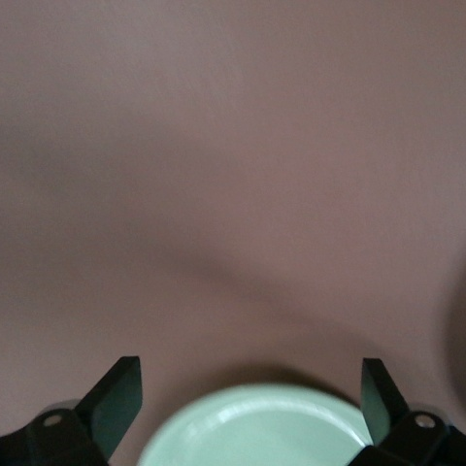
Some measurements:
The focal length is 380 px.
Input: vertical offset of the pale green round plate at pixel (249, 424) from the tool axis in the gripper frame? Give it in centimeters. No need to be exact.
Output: Around 8 cm down, I think.
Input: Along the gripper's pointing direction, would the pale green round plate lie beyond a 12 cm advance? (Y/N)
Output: N
